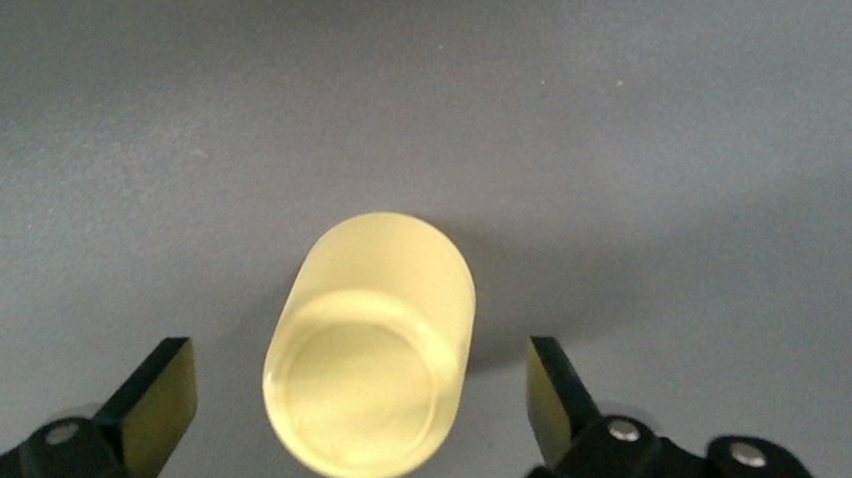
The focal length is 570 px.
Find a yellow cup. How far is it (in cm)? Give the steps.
Location: (371, 367)
Edges: (279, 317), (463, 378)
Apparent size = √((463 - 279)² + (378 - 317)²) = 194 px
Physical size ≈ 5.8 cm
Distance from the camera = focal length × physical size / apparent size = 570 × 5.8 / 194 = 17.0 cm
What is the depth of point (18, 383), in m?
0.25
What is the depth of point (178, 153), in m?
0.24
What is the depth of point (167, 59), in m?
0.24
